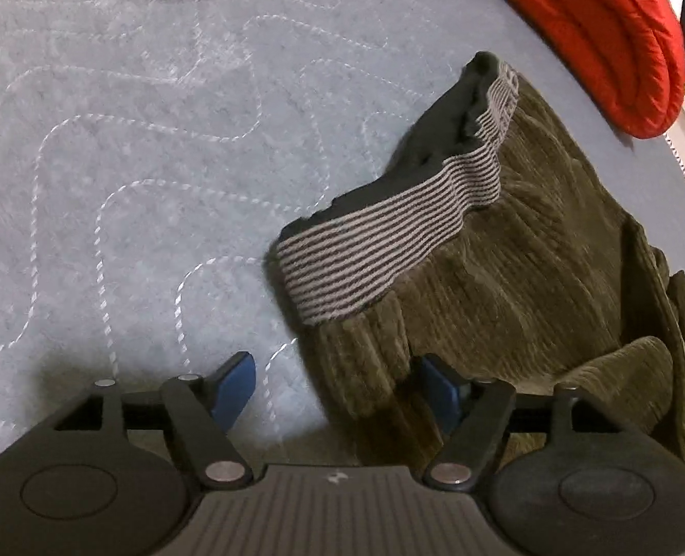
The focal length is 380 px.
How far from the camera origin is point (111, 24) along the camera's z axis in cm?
16.6

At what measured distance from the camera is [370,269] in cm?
16.4

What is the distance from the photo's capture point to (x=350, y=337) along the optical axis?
0.519 ft

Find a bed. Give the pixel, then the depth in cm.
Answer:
[94,156], 14.9 cm

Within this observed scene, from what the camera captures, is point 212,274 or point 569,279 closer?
point 212,274

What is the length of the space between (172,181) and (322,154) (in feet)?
0.281

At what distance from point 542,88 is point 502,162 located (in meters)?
0.245

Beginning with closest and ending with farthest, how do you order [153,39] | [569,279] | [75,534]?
[75,534] → [153,39] → [569,279]

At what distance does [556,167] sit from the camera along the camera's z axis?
298 mm

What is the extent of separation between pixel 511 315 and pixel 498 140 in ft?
0.431

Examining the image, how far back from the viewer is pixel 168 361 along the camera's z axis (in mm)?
145

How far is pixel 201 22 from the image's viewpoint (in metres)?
0.195

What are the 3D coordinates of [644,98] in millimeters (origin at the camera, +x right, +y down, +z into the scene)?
(492, -286, 414)

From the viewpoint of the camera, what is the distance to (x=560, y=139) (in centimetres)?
31.5

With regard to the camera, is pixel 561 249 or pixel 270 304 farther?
pixel 561 249

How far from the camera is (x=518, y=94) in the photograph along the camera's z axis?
0.287 meters

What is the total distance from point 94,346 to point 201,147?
11.0 cm

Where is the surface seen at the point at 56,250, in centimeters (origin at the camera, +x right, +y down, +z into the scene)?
(-12.7, -1.1, 13.3)

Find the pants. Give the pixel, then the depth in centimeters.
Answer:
[532,254], 23.9 centimeters
